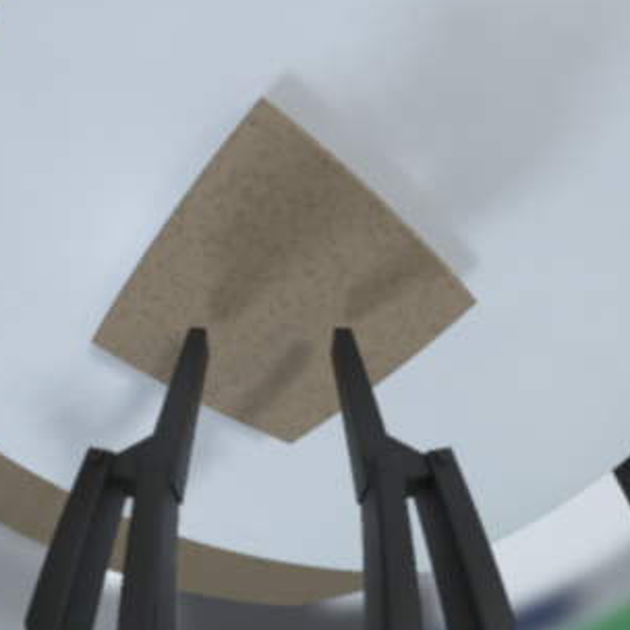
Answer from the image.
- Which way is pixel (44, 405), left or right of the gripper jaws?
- left
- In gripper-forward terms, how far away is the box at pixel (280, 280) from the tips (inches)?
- The box at pixel (280, 280): 0.5 in.
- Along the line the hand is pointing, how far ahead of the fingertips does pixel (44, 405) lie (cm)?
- About 3.3 cm, forward only.
